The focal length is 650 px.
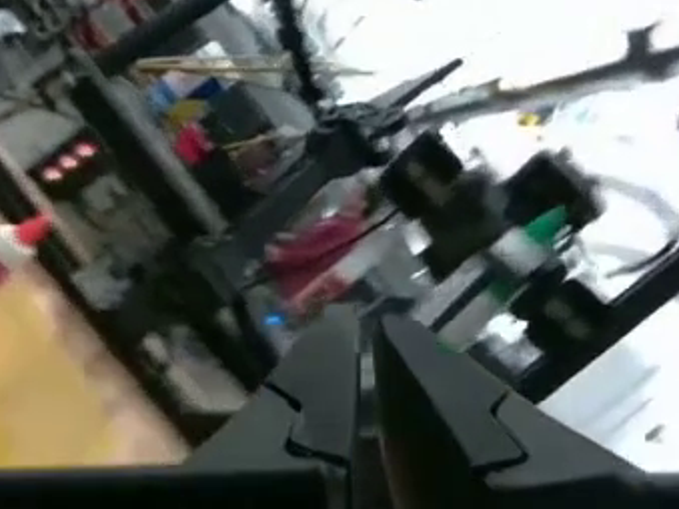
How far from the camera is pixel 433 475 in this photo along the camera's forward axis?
74 millimetres

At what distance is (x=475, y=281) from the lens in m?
0.46

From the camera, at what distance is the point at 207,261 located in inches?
29.70

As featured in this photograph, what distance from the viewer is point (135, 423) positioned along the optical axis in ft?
1.83

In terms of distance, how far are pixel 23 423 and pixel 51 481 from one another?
428 mm

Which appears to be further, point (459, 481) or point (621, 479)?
point (459, 481)

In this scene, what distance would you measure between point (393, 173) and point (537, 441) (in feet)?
1.39

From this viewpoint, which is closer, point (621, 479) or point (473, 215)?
point (621, 479)

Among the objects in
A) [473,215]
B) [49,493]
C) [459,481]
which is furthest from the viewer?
[473,215]

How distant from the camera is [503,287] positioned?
460 mm

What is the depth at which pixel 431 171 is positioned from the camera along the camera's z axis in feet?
1.53

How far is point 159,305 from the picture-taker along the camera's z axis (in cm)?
76.7

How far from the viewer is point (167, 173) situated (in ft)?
3.21

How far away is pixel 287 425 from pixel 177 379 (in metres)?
0.66

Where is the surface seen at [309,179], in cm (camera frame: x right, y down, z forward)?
(-3.6, -9.0, 76.7)

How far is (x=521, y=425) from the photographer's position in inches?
2.69

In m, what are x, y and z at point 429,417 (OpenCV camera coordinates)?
(0.010, 0.018, 0.074)

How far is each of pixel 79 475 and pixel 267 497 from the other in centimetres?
1.0

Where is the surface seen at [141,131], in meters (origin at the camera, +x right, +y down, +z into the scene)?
(-0.313, -0.195, 1.003)

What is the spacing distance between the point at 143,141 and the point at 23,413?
653 millimetres

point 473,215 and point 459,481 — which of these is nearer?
point 459,481

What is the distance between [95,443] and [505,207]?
339mm

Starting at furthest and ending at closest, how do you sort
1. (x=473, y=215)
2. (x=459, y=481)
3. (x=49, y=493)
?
(x=473, y=215)
(x=459, y=481)
(x=49, y=493)
